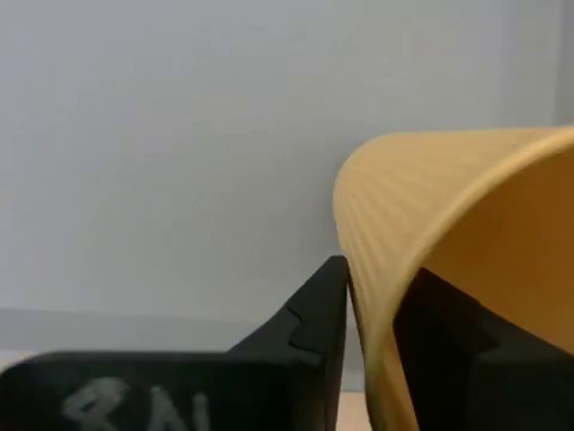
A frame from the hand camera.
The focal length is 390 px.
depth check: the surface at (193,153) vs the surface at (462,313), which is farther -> the surface at (193,153)
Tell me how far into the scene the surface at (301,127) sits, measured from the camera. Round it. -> 17 cm
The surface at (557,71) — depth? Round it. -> 16 cm
